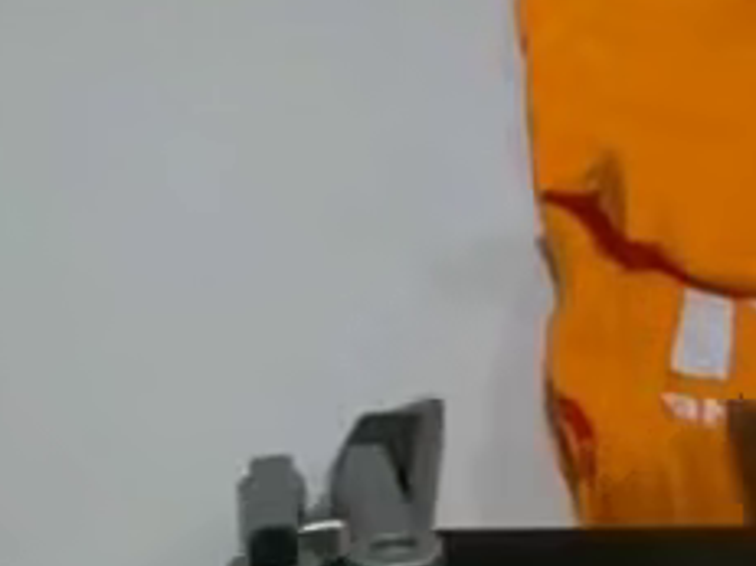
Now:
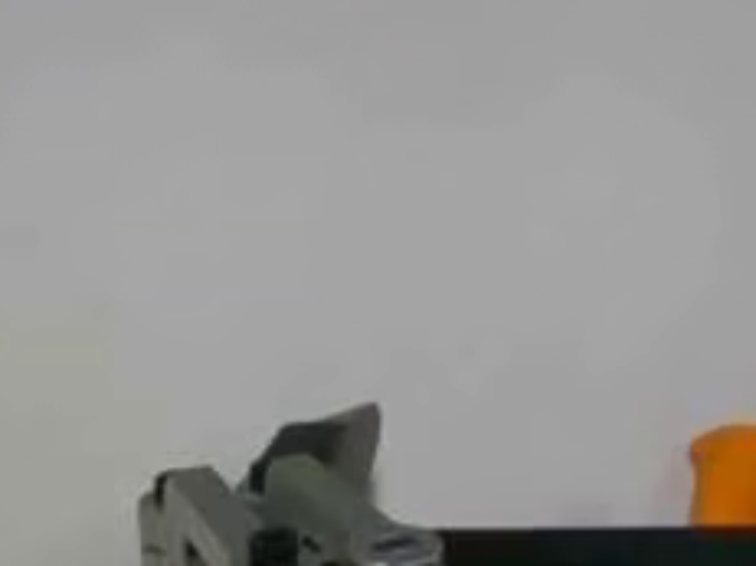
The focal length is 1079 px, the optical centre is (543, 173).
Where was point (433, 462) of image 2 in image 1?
[395, 68]
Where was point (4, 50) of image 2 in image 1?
out of view
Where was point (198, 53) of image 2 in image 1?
out of view
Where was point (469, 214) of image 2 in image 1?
out of view
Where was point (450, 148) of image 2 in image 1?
out of view
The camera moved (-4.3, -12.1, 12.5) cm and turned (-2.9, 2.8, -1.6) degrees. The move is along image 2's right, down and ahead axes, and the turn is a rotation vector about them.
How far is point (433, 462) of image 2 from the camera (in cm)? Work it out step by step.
Same point in image 1: (395, 68)
Lens distortion: small
Without the rotation = (395, 68) rotated by (2.9, -2.8, 1.6) degrees = (344, 7)
Shift in y = 7 − 462 = -455 px
Pixels from centre = 7 − 173 = -166 px
Depth = (focal length × move down − pixels from centre × move ahead) / shift = (1079 × (-12.1) − (-166) × 12.5) / (-455) = (-13055.9 − (-2075)) / (-455) = -10980.9 / (-455) = 24.1 cm
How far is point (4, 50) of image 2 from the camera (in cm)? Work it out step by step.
Same point in image 1: out of view, so can't triangulate
Depth by eye ≈ 33.4 cm
